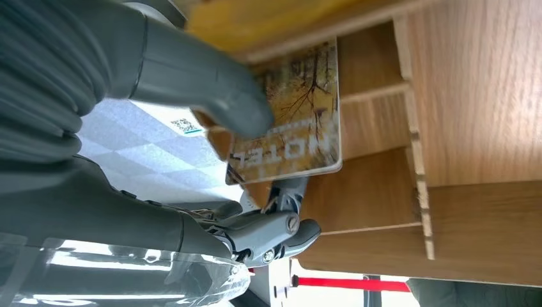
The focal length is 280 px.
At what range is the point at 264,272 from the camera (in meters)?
1.091
